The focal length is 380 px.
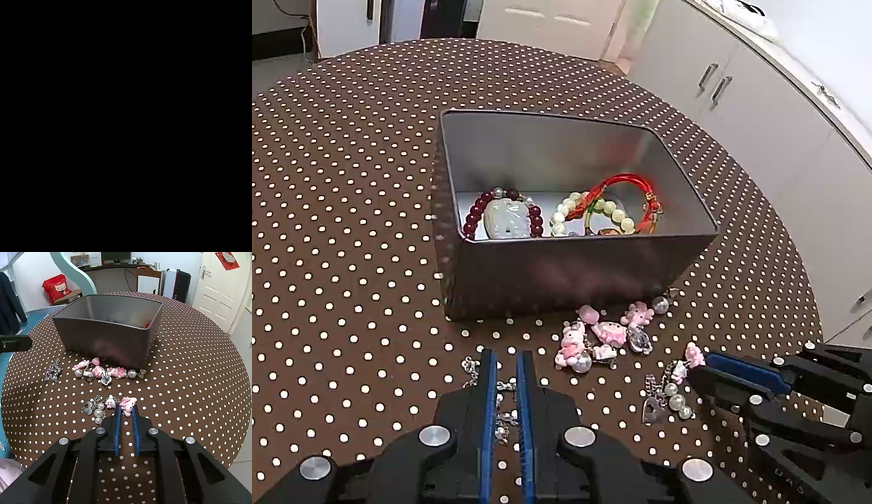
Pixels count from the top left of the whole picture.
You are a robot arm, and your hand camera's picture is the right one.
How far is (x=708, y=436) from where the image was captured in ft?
0.654

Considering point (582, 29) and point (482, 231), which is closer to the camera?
point (482, 231)

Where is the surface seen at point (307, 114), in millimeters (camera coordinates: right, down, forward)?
(-206, -119, 251)

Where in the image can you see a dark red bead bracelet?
(505, 217)

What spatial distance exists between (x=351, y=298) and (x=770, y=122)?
3.419ft

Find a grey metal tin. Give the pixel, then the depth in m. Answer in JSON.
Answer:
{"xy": [587, 276], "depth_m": 0.191}

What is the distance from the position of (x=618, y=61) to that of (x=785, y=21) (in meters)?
1.402

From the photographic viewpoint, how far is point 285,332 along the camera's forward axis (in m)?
0.153

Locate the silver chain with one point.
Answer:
(507, 416)

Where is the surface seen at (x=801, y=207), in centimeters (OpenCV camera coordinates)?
(61.7, -11.6, 83.6)

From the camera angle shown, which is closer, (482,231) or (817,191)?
(482,231)

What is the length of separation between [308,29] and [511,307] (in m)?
2.161

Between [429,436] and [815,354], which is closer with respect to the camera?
[429,436]

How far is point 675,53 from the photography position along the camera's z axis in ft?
3.695

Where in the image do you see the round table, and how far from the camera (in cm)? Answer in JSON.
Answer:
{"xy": [288, 270], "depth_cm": 17.3}

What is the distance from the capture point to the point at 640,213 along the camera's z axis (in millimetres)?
271

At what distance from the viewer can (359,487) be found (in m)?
0.056

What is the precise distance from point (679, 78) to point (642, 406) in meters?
1.199

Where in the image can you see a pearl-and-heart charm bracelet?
(670, 395)

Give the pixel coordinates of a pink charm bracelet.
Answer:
[608,336]

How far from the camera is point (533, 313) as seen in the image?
20.8 centimetres

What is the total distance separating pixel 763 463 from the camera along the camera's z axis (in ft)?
0.461

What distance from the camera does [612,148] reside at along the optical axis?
0.252 meters
